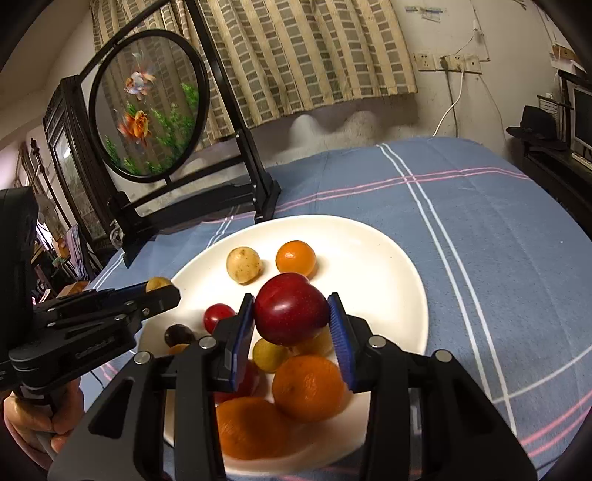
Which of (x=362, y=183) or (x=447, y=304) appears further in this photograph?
(x=362, y=183)

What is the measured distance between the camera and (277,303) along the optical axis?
0.344 feet

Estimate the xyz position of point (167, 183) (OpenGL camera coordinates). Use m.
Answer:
(-0.236, 0.108, -0.370)

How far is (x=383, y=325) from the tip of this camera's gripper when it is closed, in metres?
0.072

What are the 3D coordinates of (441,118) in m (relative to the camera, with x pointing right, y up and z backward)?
(0.634, 0.524, -0.711)

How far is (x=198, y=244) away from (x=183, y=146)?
17.0cm

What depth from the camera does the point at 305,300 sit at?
0.105m

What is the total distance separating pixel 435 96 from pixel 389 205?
84.3cm

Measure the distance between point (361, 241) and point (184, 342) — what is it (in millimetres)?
188

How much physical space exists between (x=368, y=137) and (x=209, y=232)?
79.2 centimetres

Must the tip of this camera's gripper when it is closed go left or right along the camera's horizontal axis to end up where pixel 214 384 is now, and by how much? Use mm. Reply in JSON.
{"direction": "left", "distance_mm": 28}

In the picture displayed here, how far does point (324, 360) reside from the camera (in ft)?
0.384

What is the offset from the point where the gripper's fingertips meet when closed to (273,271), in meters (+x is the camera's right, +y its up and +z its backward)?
(-0.021, 0.005, -0.110)

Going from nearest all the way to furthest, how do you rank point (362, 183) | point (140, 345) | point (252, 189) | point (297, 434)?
point (297, 434), point (140, 345), point (362, 183), point (252, 189)

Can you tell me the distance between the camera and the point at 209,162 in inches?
40.45

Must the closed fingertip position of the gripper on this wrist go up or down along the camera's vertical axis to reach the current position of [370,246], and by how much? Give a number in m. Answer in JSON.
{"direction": "up", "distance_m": 0.032}

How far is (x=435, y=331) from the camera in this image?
0.131m

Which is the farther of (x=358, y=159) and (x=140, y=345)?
(x=358, y=159)

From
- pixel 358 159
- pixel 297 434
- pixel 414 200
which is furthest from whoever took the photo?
pixel 358 159

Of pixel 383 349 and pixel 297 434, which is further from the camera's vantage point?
pixel 297 434

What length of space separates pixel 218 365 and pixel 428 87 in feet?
3.511

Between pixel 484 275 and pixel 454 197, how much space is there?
0.123 meters

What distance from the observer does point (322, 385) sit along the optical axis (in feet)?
0.339

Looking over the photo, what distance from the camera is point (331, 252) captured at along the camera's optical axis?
225 millimetres

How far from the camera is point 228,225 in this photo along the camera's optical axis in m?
0.384

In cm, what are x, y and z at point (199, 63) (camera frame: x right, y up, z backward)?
(-13.9, 26.5, -24.1)

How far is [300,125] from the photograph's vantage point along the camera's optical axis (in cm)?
88.4
